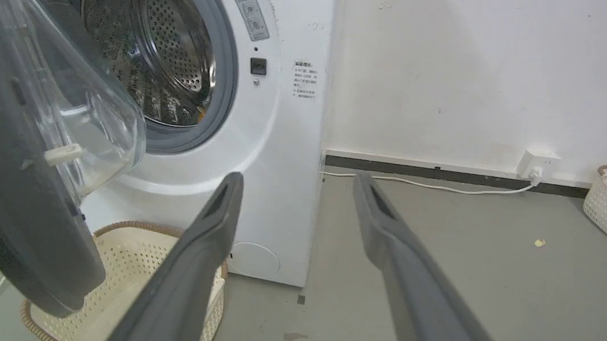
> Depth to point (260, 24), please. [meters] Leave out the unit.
0.346
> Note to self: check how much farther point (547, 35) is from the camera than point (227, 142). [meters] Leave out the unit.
0.284
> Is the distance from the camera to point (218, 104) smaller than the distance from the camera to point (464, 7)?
Yes
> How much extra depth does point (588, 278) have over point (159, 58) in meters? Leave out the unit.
0.293
